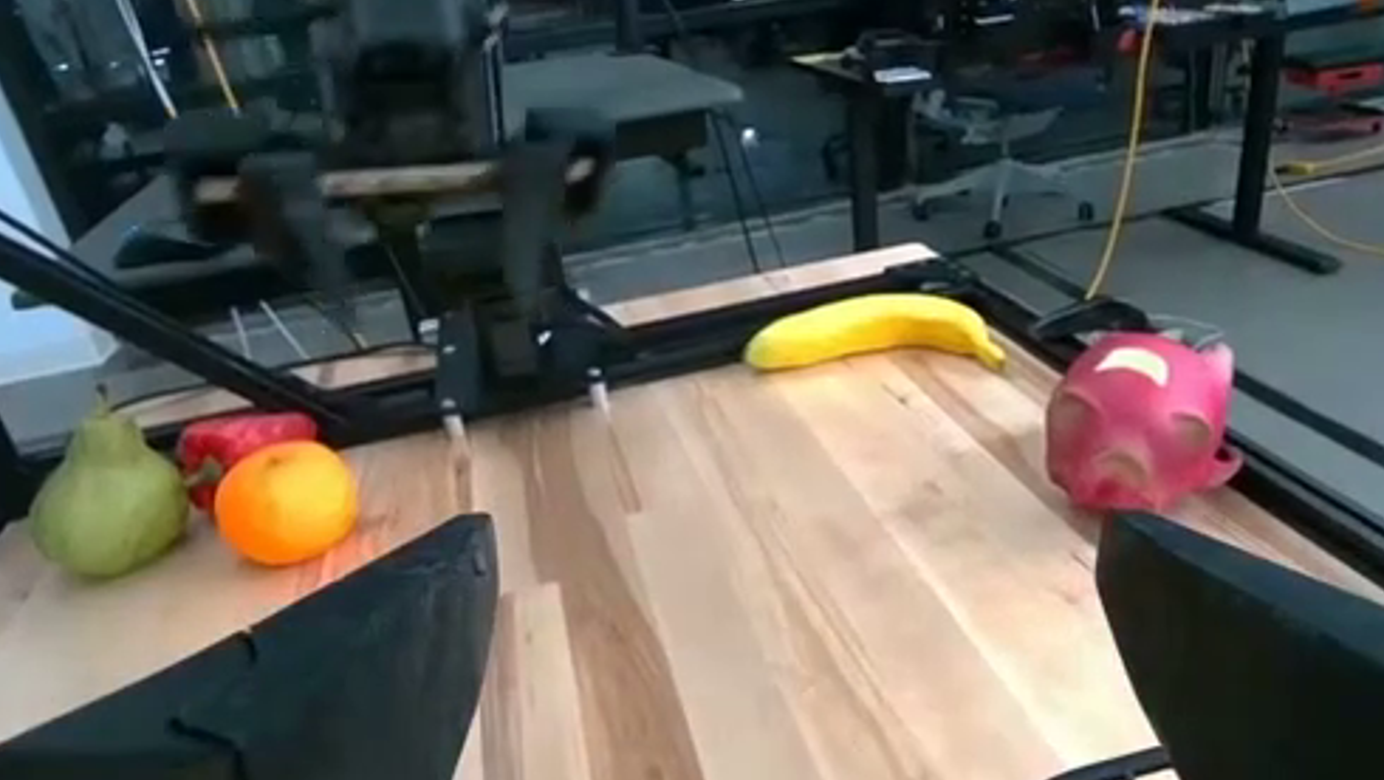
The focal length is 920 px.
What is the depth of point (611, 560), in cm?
50.2
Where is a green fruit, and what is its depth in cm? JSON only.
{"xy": [105, 515], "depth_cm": 52.2}
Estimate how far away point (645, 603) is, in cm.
46.7
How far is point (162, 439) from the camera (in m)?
0.670
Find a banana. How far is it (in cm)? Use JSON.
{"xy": [860, 323], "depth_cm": 68.9}
